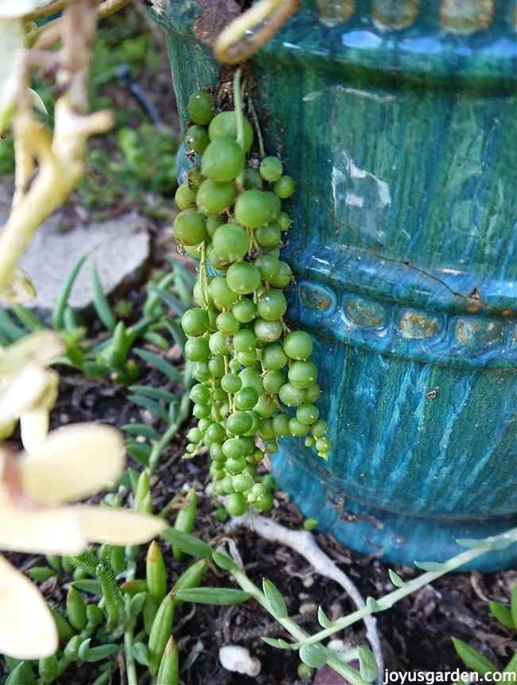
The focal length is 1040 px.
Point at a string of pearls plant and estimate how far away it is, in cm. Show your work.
Position in the image: (240, 308)
Opposite edges: (237, 73), (259, 508)
Size in the image = √((259 - 237)² + (508 - 73)²) = 436 px
Real size ≈ 12.1 cm
Distance = focal length × real size / size in the image = 1040 × 12.1 / 436 = 28.9 cm
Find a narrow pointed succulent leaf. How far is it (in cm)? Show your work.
Position in the image: (161, 633)
Opposite edges: (151, 674), (169, 593)
Size in the image = √((169 - 151)² + (674 - 593)²) = 83 px
Real size ≈ 2.7 cm
Distance = focal length × real size / size in the image = 1040 × 2.7 / 83 = 33.8 cm
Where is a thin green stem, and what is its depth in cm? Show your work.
Position in the image: (410, 588)
Opposite edges: (305, 644), (516, 529)
Size in the image = √((516 - 305)² + (644 - 529)²) = 240 px
Real size ≈ 7.7 cm
Distance = focal length × real size / size in the image = 1040 × 7.7 / 240 = 33.4 cm
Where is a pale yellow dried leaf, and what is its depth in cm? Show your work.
Position in the image: (73, 463)
Opposite edges: (22, 485), (122, 441)
Size in the image = √((122 - 22)² + (485 - 441)²) = 109 px
Real size ≈ 2.3 cm
Distance = focal length × real size / size in the image = 1040 × 2.3 / 109 = 21.9 cm
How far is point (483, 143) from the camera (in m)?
0.257
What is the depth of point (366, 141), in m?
0.264
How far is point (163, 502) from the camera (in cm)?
41.7
